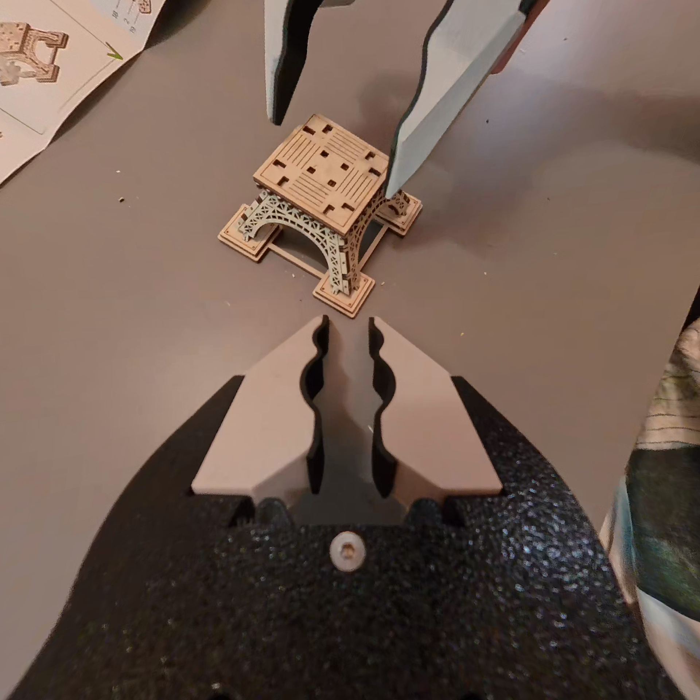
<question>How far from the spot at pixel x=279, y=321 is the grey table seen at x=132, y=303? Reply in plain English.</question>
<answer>Going straight from the grey table seen at x=132, y=303 to the spot at pixel x=279, y=321 covers 2.9 inches.</answer>
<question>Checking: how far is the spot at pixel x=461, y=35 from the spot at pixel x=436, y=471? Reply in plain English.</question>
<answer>Going straight from the spot at pixel x=461, y=35 to the spot at pixel x=436, y=471 covers 5.1 inches.</answer>
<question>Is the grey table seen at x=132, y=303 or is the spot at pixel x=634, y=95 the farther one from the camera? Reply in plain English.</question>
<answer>Out of the grey table seen at x=132, y=303 and the spot at pixel x=634, y=95, the one further from the camera is the spot at pixel x=634, y=95.</answer>
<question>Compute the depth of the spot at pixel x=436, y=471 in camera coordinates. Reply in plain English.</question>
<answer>The distance between the camera and the spot at pixel x=436, y=471 comes out to 2.7 inches.</answer>
